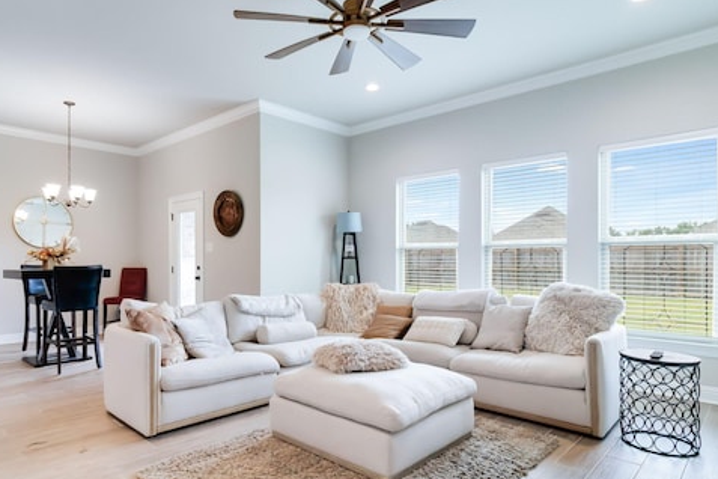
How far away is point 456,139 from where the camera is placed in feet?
17.7

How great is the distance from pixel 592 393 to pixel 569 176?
2.34 meters

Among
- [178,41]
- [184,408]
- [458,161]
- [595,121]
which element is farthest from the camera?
[458,161]

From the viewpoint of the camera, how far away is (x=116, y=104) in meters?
5.15

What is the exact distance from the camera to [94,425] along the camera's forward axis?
2941 mm

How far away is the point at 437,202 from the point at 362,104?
4.84ft

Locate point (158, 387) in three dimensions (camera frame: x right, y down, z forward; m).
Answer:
(-1.31, 0.97, 2.77)

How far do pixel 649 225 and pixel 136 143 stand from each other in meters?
6.83

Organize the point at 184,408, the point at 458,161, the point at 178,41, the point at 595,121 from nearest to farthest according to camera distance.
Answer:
1. the point at 184,408
2. the point at 178,41
3. the point at 595,121
4. the point at 458,161

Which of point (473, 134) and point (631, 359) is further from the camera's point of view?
point (473, 134)

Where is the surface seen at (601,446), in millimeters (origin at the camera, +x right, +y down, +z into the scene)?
(1511, 1307, 2905)

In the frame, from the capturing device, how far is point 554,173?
479cm

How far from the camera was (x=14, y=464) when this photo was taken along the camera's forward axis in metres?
2.31

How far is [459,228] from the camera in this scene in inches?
210

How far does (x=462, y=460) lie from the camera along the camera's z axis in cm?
258

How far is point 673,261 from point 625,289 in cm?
43

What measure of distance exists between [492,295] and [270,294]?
2500 mm

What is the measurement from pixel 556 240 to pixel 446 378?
2.58 metres

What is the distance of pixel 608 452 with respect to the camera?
2.82 m

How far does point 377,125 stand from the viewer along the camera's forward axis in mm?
6092

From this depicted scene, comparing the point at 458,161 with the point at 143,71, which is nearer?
the point at 143,71

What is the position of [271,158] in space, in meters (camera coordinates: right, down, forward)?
(-1.06, -0.95, 5.37)

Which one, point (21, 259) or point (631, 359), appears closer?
point (631, 359)
